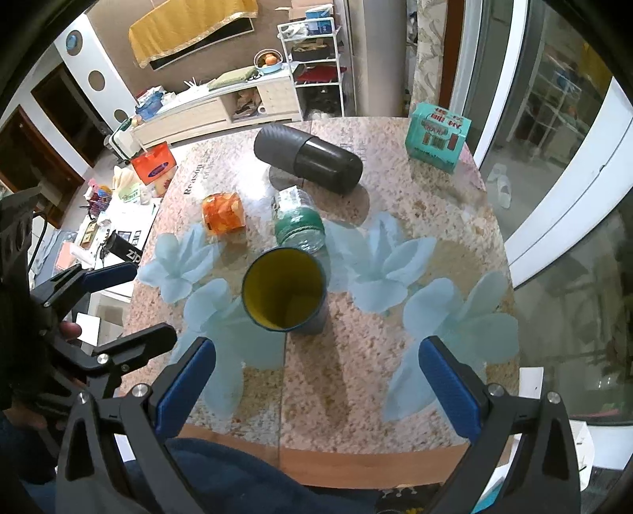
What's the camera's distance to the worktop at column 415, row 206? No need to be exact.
The camera is 35 centimetres from the worktop at column 415, row 206.
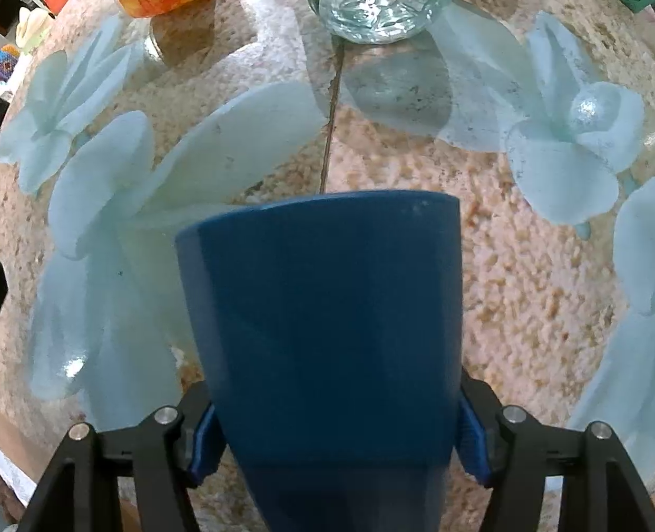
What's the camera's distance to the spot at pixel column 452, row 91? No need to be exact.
The camera is 13 centimetres from the spot at pixel column 452, row 91.
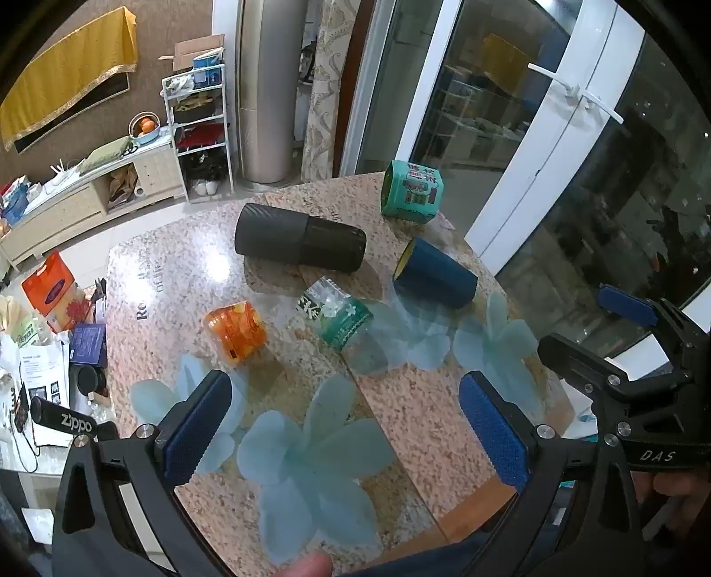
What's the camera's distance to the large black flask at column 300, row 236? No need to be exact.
The camera is 35 centimetres from the large black flask at column 300, row 236.
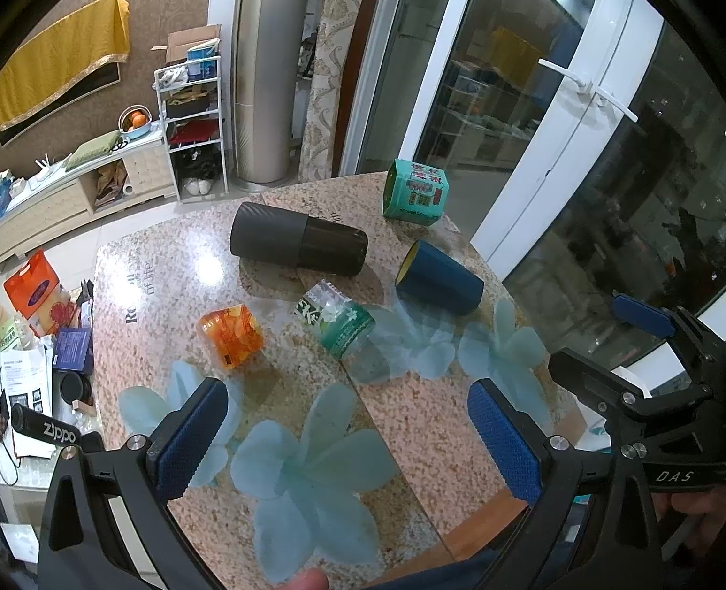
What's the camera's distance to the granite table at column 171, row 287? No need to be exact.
The camera is 34 centimetres from the granite table at column 171, row 287.
